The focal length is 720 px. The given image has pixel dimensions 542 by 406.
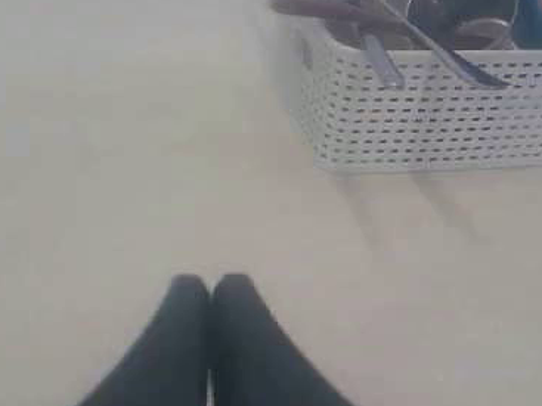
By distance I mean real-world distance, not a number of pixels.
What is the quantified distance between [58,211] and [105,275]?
0.06 m

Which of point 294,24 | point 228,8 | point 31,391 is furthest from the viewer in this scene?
point 228,8

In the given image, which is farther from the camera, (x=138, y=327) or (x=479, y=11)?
(x=479, y=11)

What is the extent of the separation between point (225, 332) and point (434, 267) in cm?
32.6

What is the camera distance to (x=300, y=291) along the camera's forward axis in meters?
0.38

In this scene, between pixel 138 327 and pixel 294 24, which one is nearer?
pixel 138 327

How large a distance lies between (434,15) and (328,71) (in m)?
0.07

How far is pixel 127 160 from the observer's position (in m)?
0.45

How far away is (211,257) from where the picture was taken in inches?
15.27

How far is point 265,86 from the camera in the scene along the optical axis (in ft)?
1.78

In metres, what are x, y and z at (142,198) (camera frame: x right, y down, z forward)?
(-0.074, -0.002, 0.418)

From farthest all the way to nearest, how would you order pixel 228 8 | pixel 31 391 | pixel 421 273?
pixel 228 8 > pixel 421 273 > pixel 31 391

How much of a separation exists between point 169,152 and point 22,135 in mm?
94

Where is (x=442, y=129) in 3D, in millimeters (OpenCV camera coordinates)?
(108, -47, 468)

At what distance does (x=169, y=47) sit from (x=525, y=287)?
32.1 centimetres

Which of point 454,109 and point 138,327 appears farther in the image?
point 454,109

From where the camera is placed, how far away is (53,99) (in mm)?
489

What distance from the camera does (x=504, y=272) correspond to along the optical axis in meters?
0.41

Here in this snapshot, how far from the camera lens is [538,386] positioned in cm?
35.6

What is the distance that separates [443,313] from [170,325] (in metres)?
0.30

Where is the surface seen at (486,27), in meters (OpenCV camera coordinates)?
(0.124, -0.102, 0.427)

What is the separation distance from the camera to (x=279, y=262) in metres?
0.39

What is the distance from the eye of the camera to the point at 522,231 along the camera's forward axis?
0.45m
